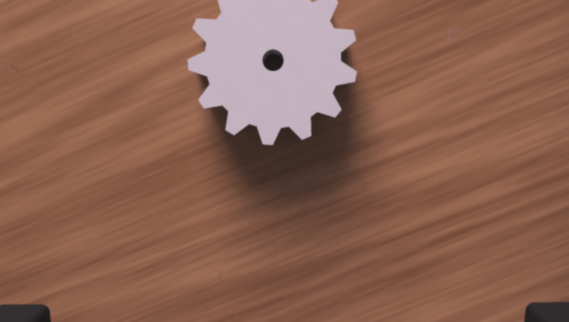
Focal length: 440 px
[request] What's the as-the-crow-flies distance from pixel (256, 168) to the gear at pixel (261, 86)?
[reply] It comes to 0.031 meters.
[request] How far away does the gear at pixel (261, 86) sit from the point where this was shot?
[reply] 0.130 meters, roughly.
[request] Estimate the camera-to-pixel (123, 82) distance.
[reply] Roughly 0.144 meters from the viewpoint.
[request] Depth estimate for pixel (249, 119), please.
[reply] Around 0.131 meters.
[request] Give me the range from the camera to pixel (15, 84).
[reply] It's about 0.143 meters away.
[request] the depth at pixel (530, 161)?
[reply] It's roughly 0.150 meters from the lens.
